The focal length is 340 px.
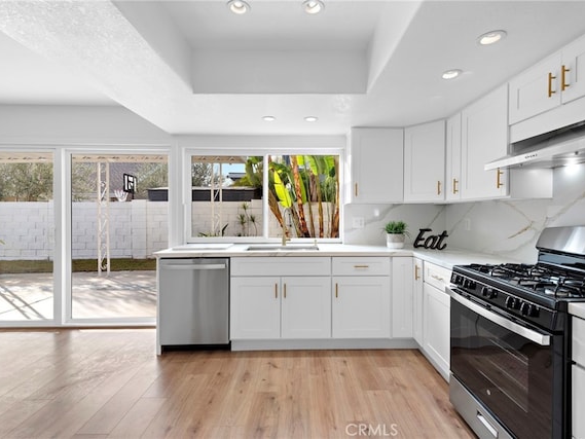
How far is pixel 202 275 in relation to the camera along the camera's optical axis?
3029mm

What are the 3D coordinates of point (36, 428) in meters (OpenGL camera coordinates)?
(-1.47, -1.20, -2.01)

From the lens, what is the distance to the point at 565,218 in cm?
205

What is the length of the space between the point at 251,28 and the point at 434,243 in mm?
2500

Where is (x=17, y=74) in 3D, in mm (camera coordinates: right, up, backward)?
(-2291, 1212, -2920)

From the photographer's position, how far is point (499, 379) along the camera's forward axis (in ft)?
5.28

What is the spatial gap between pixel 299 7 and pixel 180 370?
2.66 meters

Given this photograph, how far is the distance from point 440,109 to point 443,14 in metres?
1.38

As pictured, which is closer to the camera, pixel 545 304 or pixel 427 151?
pixel 545 304

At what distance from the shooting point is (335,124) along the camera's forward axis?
3222mm

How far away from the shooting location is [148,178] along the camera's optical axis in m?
3.81

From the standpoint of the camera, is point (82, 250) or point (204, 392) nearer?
point (204, 392)

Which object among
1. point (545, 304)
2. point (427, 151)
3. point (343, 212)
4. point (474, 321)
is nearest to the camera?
point (545, 304)

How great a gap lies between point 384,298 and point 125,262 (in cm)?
279

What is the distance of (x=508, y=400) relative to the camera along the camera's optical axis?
60.5 inches

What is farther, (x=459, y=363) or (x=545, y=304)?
(x=459, y=363)

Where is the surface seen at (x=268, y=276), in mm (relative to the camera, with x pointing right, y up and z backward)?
(-207, -502, -3035)

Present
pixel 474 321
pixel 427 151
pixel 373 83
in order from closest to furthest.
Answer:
pixel 474 321, pixel 373 83, pixel 427 151

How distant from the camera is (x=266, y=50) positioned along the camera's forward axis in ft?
7.72

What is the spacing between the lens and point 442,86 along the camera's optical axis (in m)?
2.21

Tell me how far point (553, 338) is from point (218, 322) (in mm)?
2449

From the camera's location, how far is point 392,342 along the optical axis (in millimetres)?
3072

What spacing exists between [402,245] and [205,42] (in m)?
2.38
